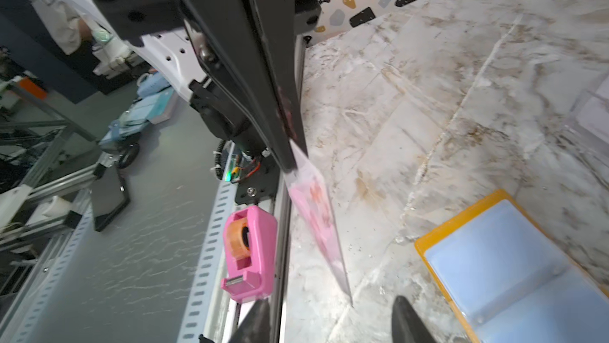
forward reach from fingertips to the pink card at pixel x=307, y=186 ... 4 centimetres
